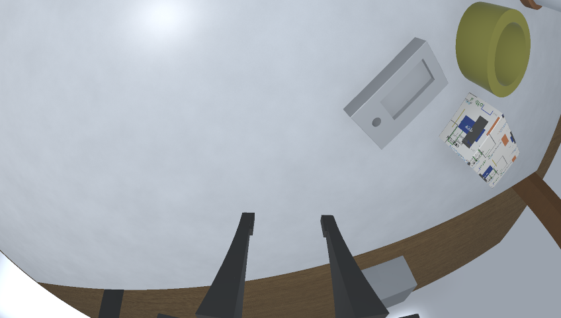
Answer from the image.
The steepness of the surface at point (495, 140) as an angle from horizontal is 0°.
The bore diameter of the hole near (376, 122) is 1 cm.
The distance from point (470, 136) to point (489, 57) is 10 cm.
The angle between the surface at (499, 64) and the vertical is 0°.
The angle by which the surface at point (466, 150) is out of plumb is 0°.
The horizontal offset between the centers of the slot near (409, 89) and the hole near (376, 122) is 5 cm.
